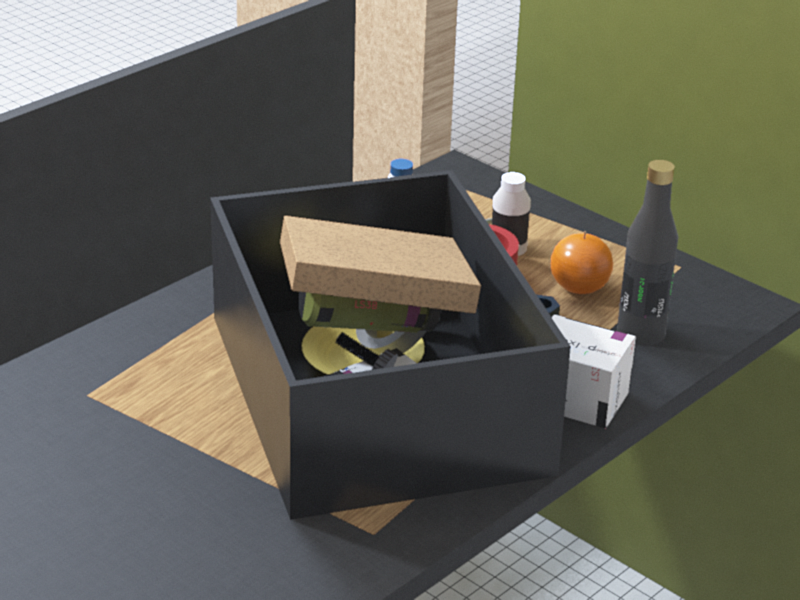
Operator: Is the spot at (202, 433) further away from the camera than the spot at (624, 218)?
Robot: no
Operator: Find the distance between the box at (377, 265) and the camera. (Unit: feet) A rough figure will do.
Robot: 6
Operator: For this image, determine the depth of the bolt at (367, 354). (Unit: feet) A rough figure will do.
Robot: 6
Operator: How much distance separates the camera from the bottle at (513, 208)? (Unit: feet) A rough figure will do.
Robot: 7
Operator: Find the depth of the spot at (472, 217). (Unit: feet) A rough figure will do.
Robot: 7
